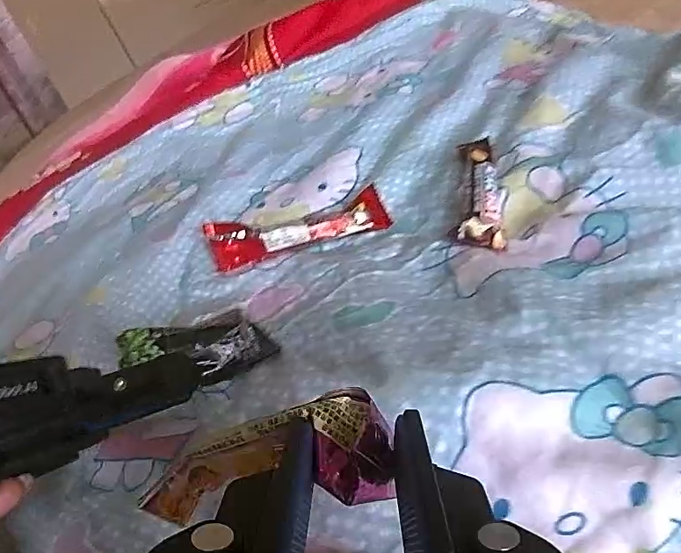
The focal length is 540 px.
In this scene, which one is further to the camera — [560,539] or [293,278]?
[293,278]

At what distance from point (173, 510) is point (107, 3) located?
107.77 inches

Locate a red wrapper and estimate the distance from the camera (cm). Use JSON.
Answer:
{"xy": [299, 233], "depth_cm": 31.9}

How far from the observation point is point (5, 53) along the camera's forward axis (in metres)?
2.742

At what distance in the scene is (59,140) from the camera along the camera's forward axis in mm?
1130

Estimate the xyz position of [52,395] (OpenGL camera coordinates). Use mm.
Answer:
(-95, -38, -157)

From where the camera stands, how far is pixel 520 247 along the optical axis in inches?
10.16

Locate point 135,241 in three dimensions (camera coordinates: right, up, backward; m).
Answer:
(-0.157, 0.028, -0.396)

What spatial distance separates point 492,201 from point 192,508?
0.212 meters

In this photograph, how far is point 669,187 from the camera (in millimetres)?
228

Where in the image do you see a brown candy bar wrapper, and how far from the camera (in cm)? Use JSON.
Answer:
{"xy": [479, 197], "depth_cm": 27.7}

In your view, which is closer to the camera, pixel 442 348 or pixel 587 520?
pixel 587 520

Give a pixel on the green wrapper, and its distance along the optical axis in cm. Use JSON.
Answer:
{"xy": [141, 347], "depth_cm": 23.5}

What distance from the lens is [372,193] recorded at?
0.328 metres

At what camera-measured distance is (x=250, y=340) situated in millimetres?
243

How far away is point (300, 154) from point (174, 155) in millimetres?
163

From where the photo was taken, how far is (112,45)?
233.4 cm

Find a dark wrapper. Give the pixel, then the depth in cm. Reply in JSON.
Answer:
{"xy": [233, 351], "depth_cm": 23.7}

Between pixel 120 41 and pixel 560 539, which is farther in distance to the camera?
pixel 120 41

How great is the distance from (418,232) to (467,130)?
96mm

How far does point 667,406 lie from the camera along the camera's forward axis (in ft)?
0.503
